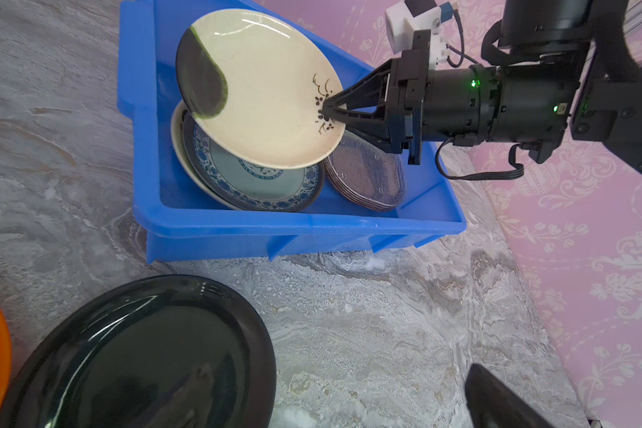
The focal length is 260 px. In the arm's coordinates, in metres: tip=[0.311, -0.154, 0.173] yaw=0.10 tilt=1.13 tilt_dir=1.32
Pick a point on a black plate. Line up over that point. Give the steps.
Black plate: pixel (129, 372)
Where the gripper would land: (222, 390)
Offset right in the image ≈ -0.062 m
Offset up in the image ≈ 0.009 m
Image right, in the arm's axes = (cos(yaw), sin(yaw)) = (cos(0.10), sin(0.10)) = (0.995, 0.100)
Image up, in the arm's axes = (-sin(yaw), cos(yaw)) = (-0.100, 0.995)
Move = offset right * image right + offset up * image up = -0.062 * (0.995, 0.100) + 0.009 * (-0.100, 0.995) = (-0.063, 0.003) m
Target = tip + move = (0.311, -0.154) + (-0.063, 0.003) = (0.248, -0.151) m
Distance to move = sqrt((-0.063)^2 + 0.003^2) = 0.063 m
Lined up already (within 0.02 m)? 0.063 >= 0.02, so no
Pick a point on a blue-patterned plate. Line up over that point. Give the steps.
Blue-patterned plate: pixel (251, 181)
Where the gripper would land: (222, 390)
Offset right in the image ≈ -0.013 m (as if seen from straight overhead; perspective puts the point's pixel right of the landing spot)
Offset up in the image ≈ 0.180 m
Image right, in the arm's axes = (cos(yaw), sin(yaw)) = (cos(0.10), sin(0.10)) = (0.995, 0.100)
Image up, in the arm's axes = (-sin(yaw), cos(yaw)) = (-0.100, 0.995)
Move = offset right * image right + offset up * image up = -0.013 * (0.995, 0.100) + 0.180 * (-0.100, 0.995) = (-0.031, 0.178) m
Target = tip + move = (0.311, -0.154) + (-0.031, 0.178) = (0.280, 0.024) m
Distance to move = sqrt((-0.031)^2 + 0.178^2) = 0.181 m
Lined up already (within 0.02 m)? 0.181 >= 0.02, so no
